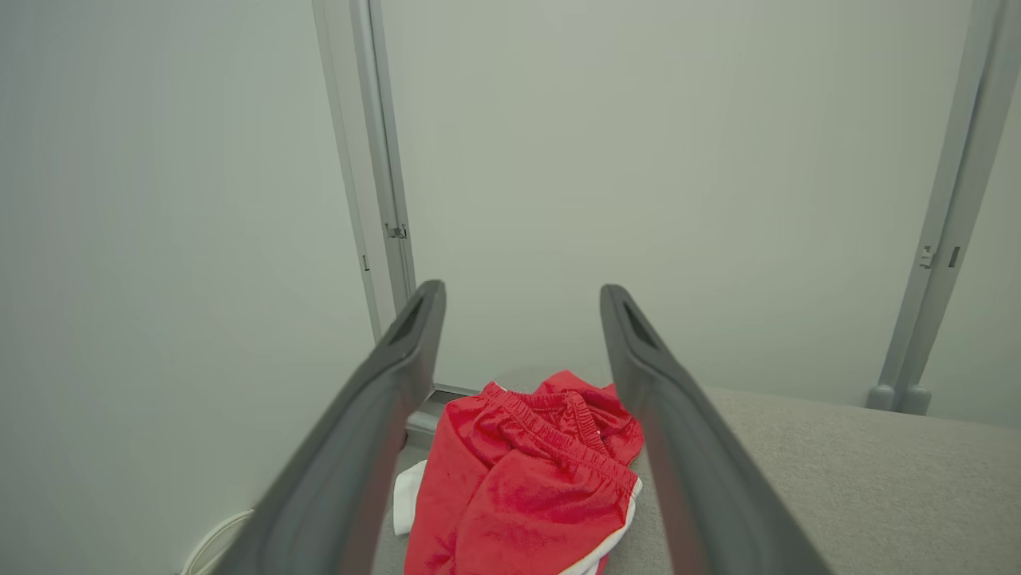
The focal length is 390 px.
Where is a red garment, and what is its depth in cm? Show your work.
Pixel: (530, 481)
Endpoints: (424, 473), (633, 473)
Size in pixels = 633 − 424 = 209 px
Actual size ≈ 15.8 cm
Depth = focal length × actual size / size in pixels = 390 × 15.8 / 209 = 29.5 cm
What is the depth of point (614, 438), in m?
0.370
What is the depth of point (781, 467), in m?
0.323
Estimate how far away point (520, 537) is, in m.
0.247
